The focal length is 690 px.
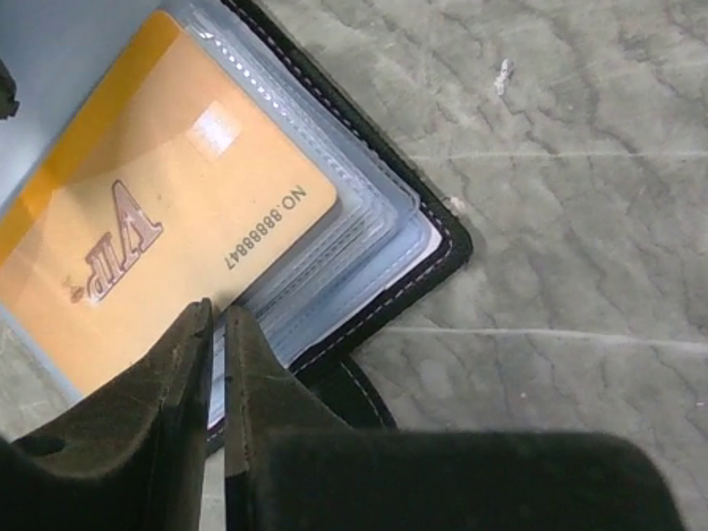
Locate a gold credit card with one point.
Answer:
(161,237)

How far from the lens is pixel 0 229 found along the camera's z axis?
156 mm

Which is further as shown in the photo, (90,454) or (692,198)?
(692,198)

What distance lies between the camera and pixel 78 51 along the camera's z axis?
0.15 m

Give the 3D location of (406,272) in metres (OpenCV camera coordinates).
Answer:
(0.011, 0.001, 0.154)

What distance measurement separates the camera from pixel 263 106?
137mm

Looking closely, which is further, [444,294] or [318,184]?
[444,294]

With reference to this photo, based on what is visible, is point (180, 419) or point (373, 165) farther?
point (373, 165)

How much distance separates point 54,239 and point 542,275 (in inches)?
4.33

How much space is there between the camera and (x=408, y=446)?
34mm

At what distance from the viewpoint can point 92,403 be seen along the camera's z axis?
0.282 ft

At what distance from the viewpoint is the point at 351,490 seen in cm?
3.2

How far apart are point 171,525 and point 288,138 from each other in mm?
83

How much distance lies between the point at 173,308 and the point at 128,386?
0.200ft

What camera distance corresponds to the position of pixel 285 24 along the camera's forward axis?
145mm

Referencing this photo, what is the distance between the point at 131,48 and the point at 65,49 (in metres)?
0.02

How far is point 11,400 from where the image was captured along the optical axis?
7.78 inches

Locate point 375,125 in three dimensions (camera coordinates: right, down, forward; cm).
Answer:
(0.4, -3.0, 14.9)
